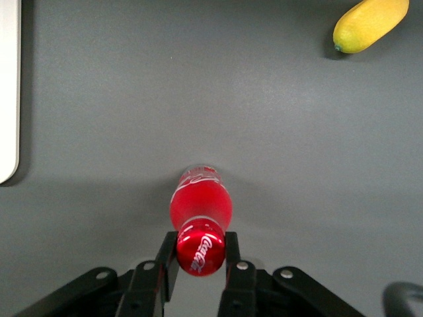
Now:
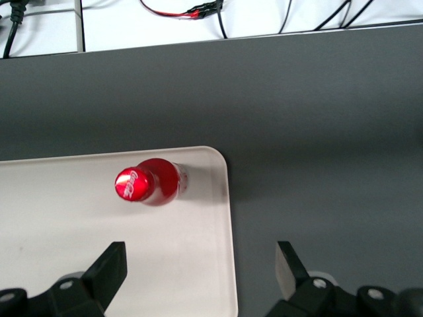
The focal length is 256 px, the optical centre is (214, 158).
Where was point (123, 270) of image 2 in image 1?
on the gripper
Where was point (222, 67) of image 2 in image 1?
out of view
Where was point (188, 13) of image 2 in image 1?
out of view
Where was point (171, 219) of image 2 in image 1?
out of view
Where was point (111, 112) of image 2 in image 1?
out of view
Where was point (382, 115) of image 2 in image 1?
out of view
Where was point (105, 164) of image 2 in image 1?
out of view
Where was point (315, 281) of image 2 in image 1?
on the gripper
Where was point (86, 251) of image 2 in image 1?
out of view
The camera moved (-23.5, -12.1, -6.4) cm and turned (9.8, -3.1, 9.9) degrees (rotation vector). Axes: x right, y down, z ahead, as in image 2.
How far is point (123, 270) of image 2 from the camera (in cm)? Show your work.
Same point in image 1: it moves with the camera, so can't triangulate
Estimated depth ~ 13.7 cm
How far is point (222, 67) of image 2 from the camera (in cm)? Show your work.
Same point in image 1: out of view, so can't triangulate
Estimated depth ~ 38.9 cm
